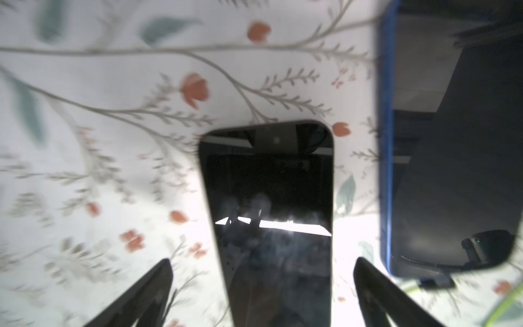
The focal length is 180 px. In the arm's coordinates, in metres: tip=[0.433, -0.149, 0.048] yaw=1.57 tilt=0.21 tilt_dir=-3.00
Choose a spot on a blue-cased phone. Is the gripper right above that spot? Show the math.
Blue-cased phone: at (453, 169)
Where the gripper would land: (262, 236)
Error right in the image: about 0.099 m
Error up in the image: about 0.046 m
Image right, in the arm's axes = (cos(yaw), sin(yaw)) = (cos(1.57), sin(1.57)) = (0.001, 1.000)
Image up, in the arm's axes = (-sin(yaw), cos(yaw)) = (-1.000, 0.001)
Move = error right * image right + error up * image up = 0.099 * (0.001, 1.000) + 0.046 * (-1.000, 0.001) = (-0.046, 0.099) m
Goal = tip + move = (0.433, -0.149) + (-0.046, 0.099) = (0.387, -0.050) m
Length of the move = sqrt((-0.046)^2 + 0.099^2) = 0.109 m
Lined up (within 0.02 m)? 0.109 >= 0.02, so no
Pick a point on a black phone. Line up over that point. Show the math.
Black phone: at (269, 212)
Where the gripper would land: (262, 236)
Error right in the image: about 0.004 m
Error up in the image: about 0.017 m
Image right, in the arm's axes = (cos(yaw), sin(yaw)) = (cos(1.57), sin(1.57)) = (0.001, 1.000)
Image up, in the arm's axes = (-sin(yaw), cos(yaw)) = (-1.000, 0.001)
Move = error right * image right + error up * image up = 0.004 * (0.001, 1.000) + 0.017 * (-1.000, 0.001) = (-0.017, 0.004) m
Goal = tip + move = (0.433, -0.149) + (-0.017, 0.004) = (0.416, -0.145) m
Length of the move = sqrt((-0.017)^2 + 0.004^2) = 0.017 m
Lined up already (within 0.02 m)? 0.017 < 0.02, so yes
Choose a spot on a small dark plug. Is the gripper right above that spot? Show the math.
Small dark plug: at (432, 282)
Where the gripper would land: (262, 236)
Error right in the image: about 0.111 m
Error up in the image: about -0.028 m
Image right, in the arm's axes = (cos(yaw), sin(yaw)) = (cos(1.57), sin(1.57)) = (0.001, 1.000)
Image up, in the arm's axes = (-sin(yaw), cos(yaw)) = (-1.000, 0.001)
Move = error right * image right + error up * image up = 0.111 * (0.001, 1.000) + (-0.028) * (-1.000, 0.001) = (0.028, 0.111) m
Goal = tip + move = (0.433, -0.149) + (0.028, 0.111) = (0.461, -0.038) m
Length of the move = sqrt(0.028^2 + 0.111^2) = 0.114 m
Lined up (within 0.02 m)? 0.114 >= 0.02, so no
